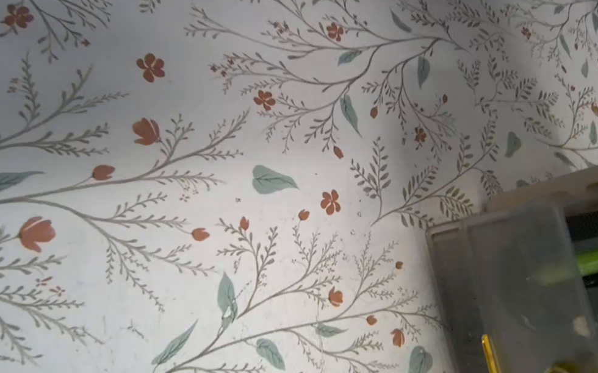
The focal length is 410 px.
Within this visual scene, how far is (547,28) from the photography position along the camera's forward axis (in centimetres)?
46.0

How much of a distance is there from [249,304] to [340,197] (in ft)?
0.31

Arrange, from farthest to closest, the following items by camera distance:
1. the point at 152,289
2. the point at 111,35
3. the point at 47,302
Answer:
1. the point at 111,35
2. the point at 152,289
3. the point at 47,302

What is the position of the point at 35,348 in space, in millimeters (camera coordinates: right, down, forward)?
(-123, 71, 202)

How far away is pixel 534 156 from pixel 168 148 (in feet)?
1.14

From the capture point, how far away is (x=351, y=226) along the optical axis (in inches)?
11.40

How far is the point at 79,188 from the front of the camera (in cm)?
22.4

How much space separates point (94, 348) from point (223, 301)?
0.07 meters

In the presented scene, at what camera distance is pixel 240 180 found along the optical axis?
0.863 feet

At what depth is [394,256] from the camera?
0.30 m

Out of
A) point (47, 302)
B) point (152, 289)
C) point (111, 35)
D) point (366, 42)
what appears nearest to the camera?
point (47, 302)

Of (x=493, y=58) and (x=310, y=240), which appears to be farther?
(x=493, y=58)

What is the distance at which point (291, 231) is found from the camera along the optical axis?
27.0 centimetres

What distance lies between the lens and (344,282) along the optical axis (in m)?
0.28

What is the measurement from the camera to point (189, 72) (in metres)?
0.26

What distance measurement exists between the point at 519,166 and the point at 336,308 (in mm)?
237

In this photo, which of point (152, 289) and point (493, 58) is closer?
point (152, 289)

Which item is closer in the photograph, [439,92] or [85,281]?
[85,281]

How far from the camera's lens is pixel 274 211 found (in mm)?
268

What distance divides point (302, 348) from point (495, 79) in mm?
309

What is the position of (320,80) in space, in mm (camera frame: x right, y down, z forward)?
(17, -75, 307)

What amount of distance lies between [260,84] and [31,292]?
0.17 metres

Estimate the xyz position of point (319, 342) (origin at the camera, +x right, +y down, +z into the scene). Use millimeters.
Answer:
(14, 91, 261)
